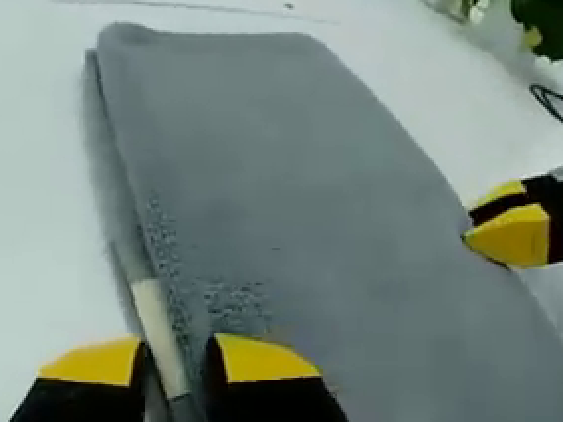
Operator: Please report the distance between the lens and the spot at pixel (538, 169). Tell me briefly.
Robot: Somewhere near 366 millimeters.
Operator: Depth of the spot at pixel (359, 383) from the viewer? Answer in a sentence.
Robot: I'd say 129 millimeters.
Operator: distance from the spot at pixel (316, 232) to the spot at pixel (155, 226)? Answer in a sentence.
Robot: I get 62 millimeters.
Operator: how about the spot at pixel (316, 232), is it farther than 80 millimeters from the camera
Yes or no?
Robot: Yes.
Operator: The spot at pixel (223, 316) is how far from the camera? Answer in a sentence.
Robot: It's 129 millimeters away.
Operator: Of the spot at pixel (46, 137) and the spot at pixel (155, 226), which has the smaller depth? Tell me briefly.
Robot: The spot at pixel (155, 226), it seems.
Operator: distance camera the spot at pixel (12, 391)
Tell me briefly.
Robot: 98 millimeters from the camera.
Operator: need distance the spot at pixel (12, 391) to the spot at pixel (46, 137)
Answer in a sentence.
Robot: My estimate is 116 millimeters.
